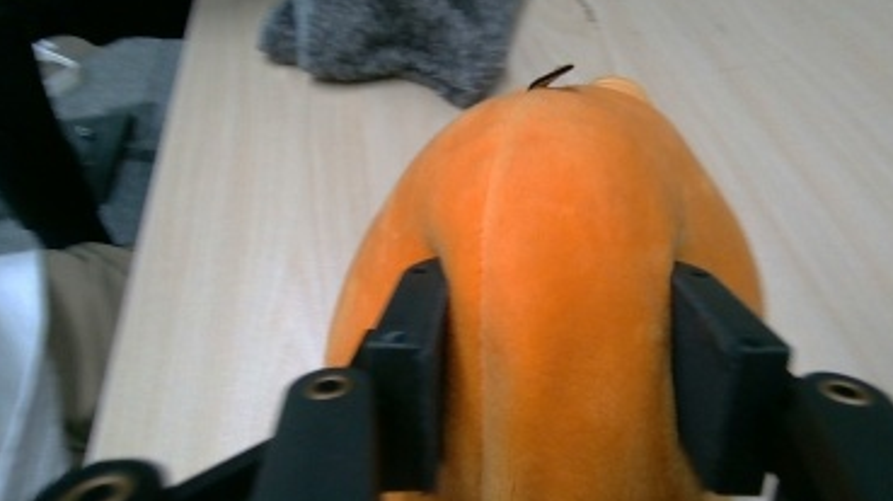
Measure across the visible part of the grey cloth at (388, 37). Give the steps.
Physical size ~ 14.8 cm
Endpoints: (260, 37), (509, 37)
Size in pixels = 509 - 260 = 249 px
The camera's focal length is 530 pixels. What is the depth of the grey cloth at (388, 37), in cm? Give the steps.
Depth = focal length * physical size / size in pixels = 530 * 14.8 / 249 = 31.5 cm
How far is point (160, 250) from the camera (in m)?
0.236
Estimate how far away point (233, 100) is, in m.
0.299
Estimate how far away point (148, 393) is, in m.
0.196
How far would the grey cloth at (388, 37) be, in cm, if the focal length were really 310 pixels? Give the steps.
Depth = focal length * physical size / size in pixels = 310 * 14.8 / 249 = 18.4 cm
